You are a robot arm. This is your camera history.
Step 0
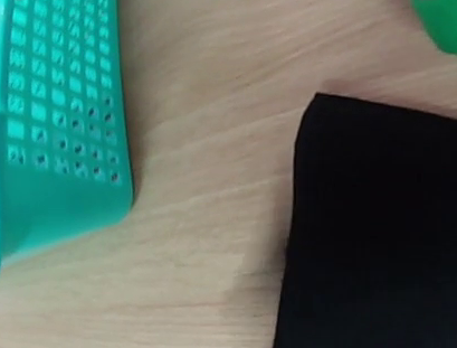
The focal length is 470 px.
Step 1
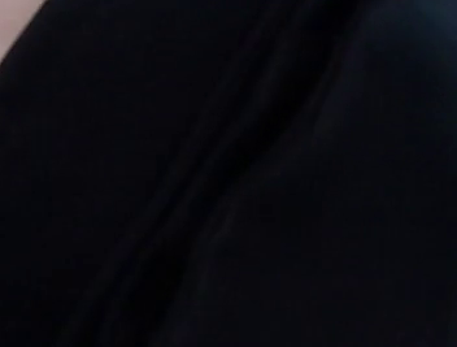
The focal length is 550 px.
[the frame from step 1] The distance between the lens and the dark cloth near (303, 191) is 3.6 in.
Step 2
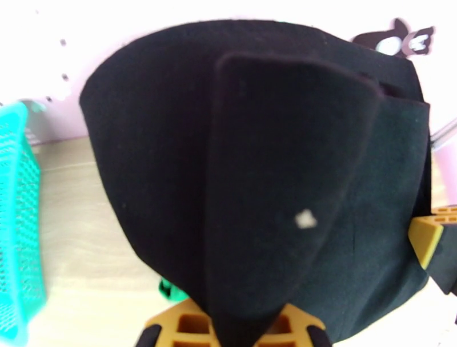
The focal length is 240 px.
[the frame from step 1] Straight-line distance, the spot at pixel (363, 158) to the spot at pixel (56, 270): 2.2 in.
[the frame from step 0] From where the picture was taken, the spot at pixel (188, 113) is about 9.1 in away.
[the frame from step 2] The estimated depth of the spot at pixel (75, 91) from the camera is 8.1 in.
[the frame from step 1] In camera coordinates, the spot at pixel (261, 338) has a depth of 3.5 in.
